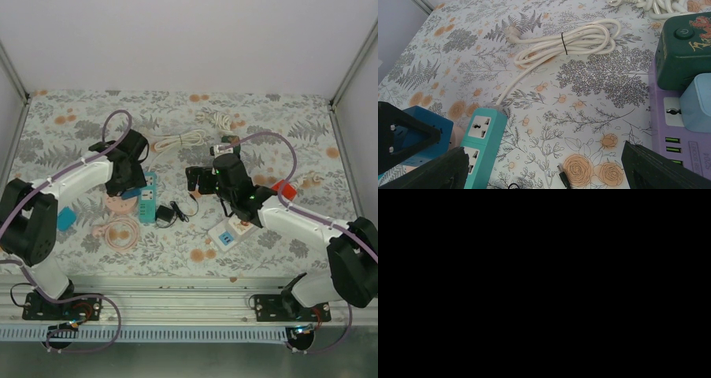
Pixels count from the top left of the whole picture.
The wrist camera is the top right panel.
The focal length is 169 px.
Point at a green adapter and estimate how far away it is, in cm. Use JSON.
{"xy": [686, 51], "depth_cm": 14.6}
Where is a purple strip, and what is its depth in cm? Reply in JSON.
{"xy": [678, 134], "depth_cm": 17.1}
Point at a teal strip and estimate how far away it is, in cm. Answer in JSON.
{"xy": [485, 147], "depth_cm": 24.0}
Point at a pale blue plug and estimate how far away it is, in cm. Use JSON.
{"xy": [697, 102], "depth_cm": 14.4}
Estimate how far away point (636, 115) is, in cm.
22.1
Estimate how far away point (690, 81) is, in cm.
16.8
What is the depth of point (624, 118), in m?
0.23
